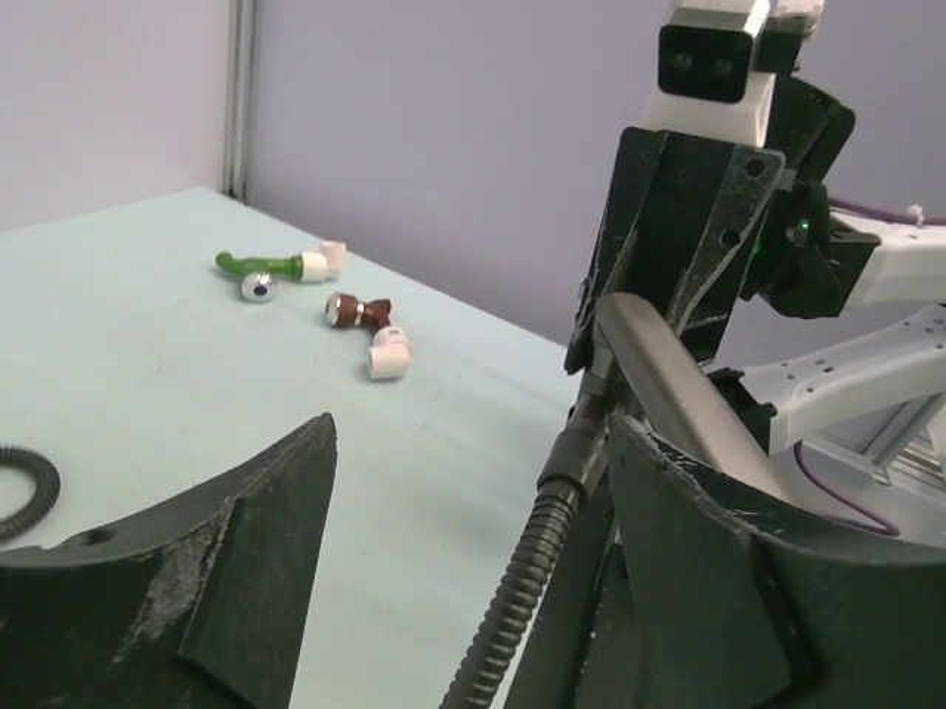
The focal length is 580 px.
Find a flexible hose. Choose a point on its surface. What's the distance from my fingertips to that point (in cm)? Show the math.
Where the fingertips would meet: pixel (470, 427), depth ≈ 14.9 cm
Flexible hose: pixel (481, 672), depth ≈ 16.9 cm
Forward = object depth - fingertip depth = 16.9 - 14.9 = 2.0 cm
Right of the fingertips ≈ 0.3 cm
Down from the fingertips ≈ 7.5 cm
Total distance = √(forward² + right² + down²) = √(2.0² + 0.3² + 7.5²) = 7.8 cm
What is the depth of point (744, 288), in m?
0.360
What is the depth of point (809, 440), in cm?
74.4
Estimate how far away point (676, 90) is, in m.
0.273
